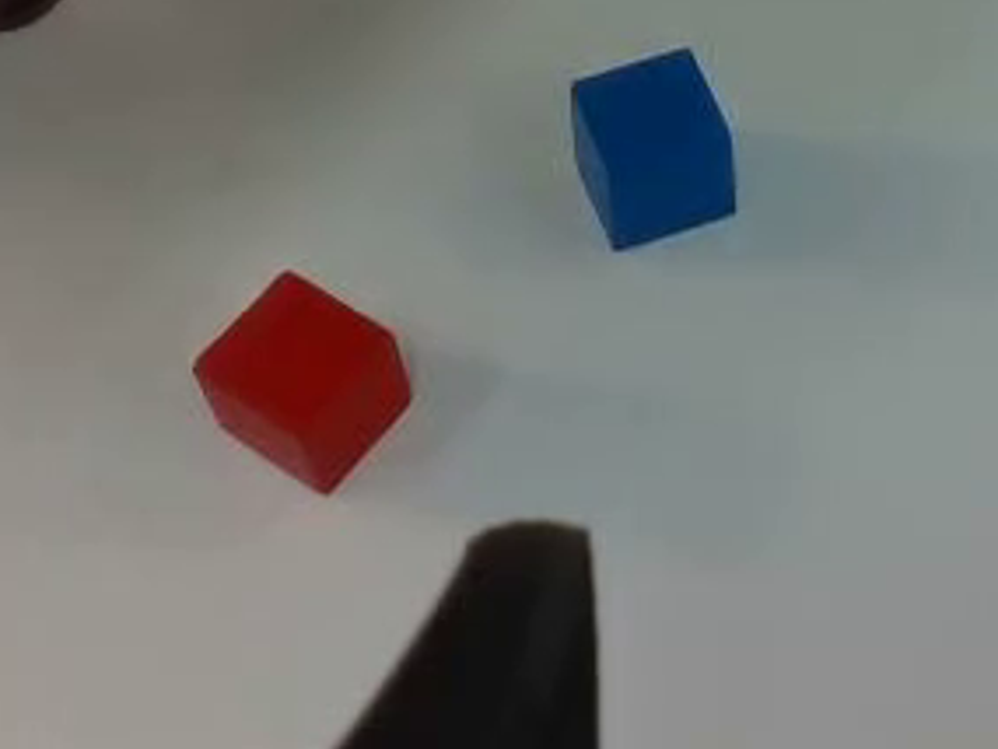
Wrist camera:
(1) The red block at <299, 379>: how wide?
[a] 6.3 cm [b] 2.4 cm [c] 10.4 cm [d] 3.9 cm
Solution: [d] 3.9 cm
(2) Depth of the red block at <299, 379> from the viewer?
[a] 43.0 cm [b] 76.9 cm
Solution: [a] 43.0 cm
